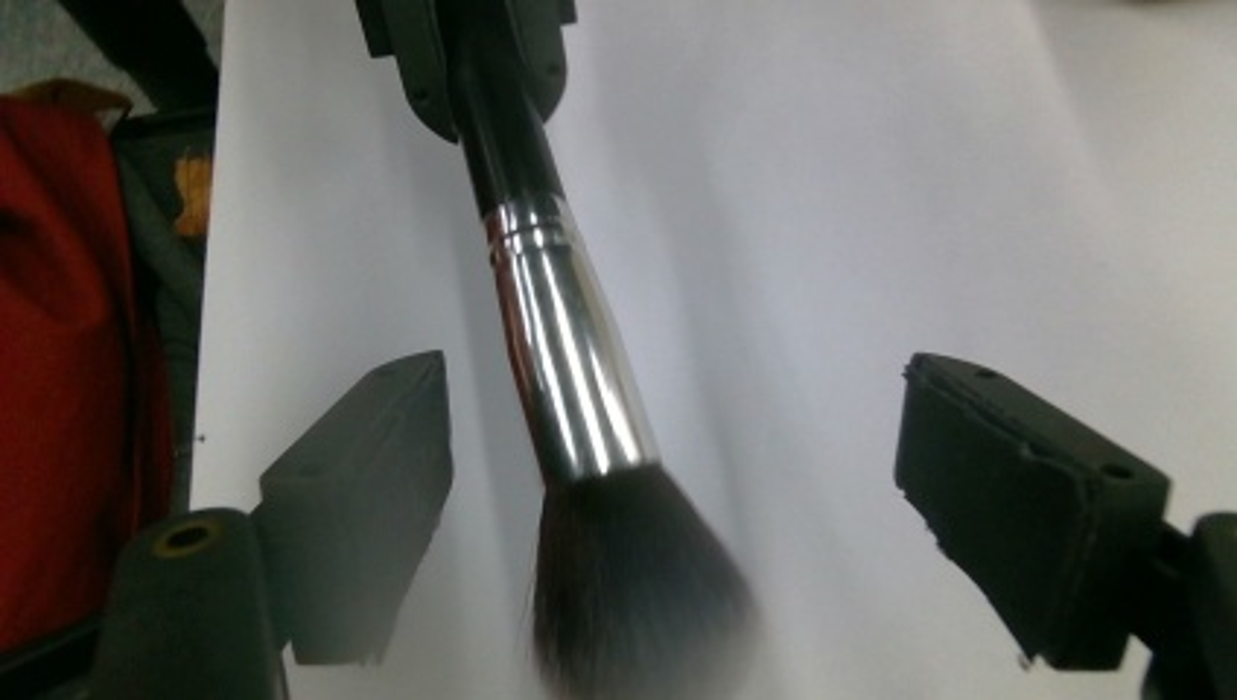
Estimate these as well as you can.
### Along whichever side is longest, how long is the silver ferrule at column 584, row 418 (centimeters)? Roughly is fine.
5 centimeters

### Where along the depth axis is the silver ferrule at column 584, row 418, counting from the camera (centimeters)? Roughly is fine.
10 centimeters

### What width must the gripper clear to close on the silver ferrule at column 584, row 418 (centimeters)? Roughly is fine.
2 centimeters

